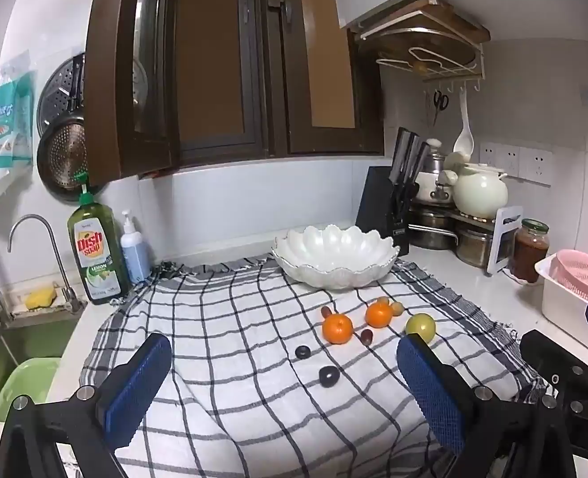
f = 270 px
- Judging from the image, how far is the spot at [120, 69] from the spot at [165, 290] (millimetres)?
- 468 mm.
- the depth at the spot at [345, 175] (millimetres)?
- 794 mm.
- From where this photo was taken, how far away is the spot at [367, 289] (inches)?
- 21.3 in.
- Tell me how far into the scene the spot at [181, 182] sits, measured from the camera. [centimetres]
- 62.2 cm.
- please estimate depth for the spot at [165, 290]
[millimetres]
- 567 mm.
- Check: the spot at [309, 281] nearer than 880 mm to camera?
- Yes.
